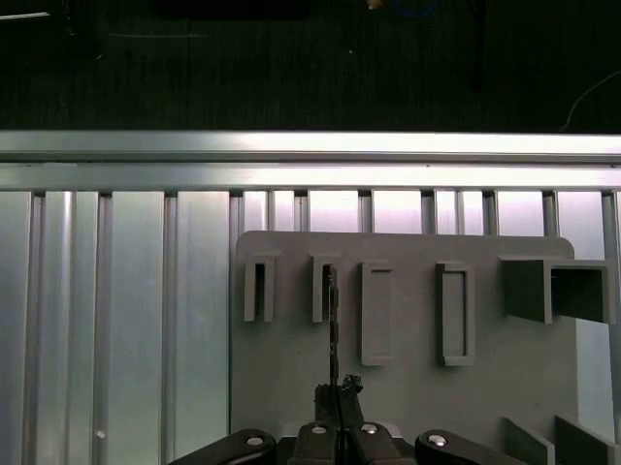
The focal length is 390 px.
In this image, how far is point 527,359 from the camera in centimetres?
23.0

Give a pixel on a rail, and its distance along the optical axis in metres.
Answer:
(310,146), 0.237 metres

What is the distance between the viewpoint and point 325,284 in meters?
0.22

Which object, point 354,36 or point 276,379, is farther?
point 354,36

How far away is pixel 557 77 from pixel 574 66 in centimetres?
6.7

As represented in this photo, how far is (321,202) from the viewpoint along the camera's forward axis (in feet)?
0.78

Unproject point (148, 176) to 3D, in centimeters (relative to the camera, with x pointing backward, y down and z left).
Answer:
(-23.2, -3.7, 9.7)

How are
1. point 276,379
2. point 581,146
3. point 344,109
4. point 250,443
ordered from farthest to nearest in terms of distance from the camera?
1. point 344,109
2. point 581,146
3. point 276,379
4. point 250,443

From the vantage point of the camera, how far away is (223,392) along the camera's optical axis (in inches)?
8.90

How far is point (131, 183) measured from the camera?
231 millimetres

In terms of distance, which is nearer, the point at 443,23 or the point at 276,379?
the point at 276,379

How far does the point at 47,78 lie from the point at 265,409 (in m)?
1.19

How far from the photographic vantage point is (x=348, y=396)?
0.15 m

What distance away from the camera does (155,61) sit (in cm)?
104.4

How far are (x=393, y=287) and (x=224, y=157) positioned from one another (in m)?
0.13

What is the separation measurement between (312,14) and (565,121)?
790 millimetres

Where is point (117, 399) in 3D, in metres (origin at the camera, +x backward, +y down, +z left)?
(-0.224, 0.095, 0.112)

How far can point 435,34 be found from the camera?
1.09 m
